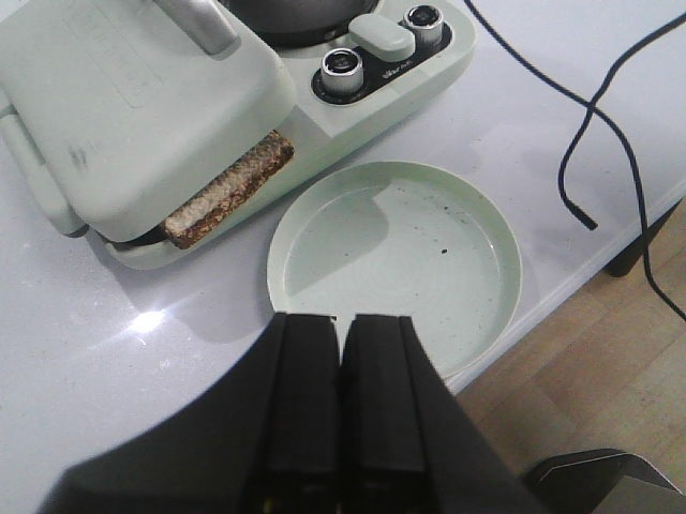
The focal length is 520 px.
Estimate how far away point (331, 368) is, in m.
0.094
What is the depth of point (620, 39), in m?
0.513
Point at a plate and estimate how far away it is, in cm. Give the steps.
Pixel: (384, 238)
Edges: (284, 216), (517, 300)
Apparent size = √((517 - 284)² + (300 - 216)²) = 248 px
True size ≈ 18.2 cm
Depth = focal length × true size / apparent size = 520 × 18.2 / 248 = 38.2 cm
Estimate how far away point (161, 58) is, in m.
0.360
